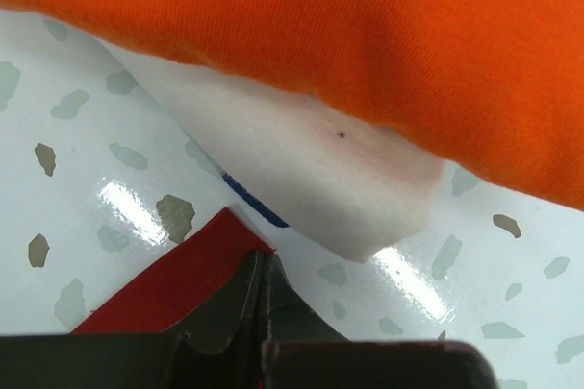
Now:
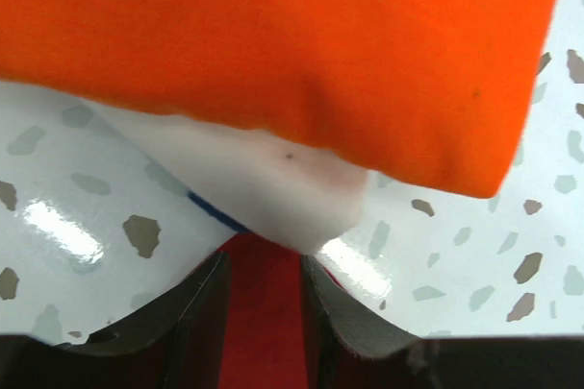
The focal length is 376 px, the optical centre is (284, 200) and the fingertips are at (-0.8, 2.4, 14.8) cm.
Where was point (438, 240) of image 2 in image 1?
[522, 268]
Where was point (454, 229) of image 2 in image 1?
[546, 257]
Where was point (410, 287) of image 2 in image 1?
[479, 320]
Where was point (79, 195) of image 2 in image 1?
[115, 167]
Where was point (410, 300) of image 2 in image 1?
[478, 335]
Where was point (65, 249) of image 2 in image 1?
[96, 222]
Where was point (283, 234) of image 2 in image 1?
[324, 232]
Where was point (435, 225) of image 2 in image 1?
[521, 249]
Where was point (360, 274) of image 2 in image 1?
[418, 295]
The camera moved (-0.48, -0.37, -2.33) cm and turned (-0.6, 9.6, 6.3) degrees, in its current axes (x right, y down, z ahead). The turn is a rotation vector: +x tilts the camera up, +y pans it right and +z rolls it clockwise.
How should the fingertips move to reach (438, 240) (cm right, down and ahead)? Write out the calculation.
Match in image 1: (522, 268)
Lens distortion: small
Corrected for the turn = (522, 268) rotated by (0.6, -9.6, -6.3) degrees = (446, 237)
Parallax in x = 446 - 438 = 8 px, too small to triangulate
Depth by eye ≈ 19.2 cm
Right of the camera = (x - centre x) × depth / focal length = (438 - 284) × 19.2 / 376 = 7.9 cm
Down from the camera = (y - centre y) × depth / focal length = (240 - 200) × 19.2 / 376 = 2.0 cm
Offset = (right, down, depth) - fingertips = (7.9, 2.0, 19.2) - (-0.8, 2.4, 14.8) = (8.7, -0.4, 4.4) cm
Would the fingertips close on that exact spot? no
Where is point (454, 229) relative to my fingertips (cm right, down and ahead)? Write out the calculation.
Match in image 1: (546, 257)
Lens distortion: small, but the point shifts too little to triangulate reliably
Depth by eye ≈ 19.3 cm
Right of the camera = (x - centre x) × depth / focal length = (454 - 284) × 19.3 / 376 = 8.7 cm
Down from the camera = (y - centre y) × depth / focal length = (229 - 200) × 19.3 / 376 = 1.5 cm
Offset = (right, down, depth) - fingertips = (8.7, 1.5, 19.3) - (-0.8, 2.4, 14.8) = (9.5, -0.9, 4.5) cm
Would the fingertips close on that exact spot? no
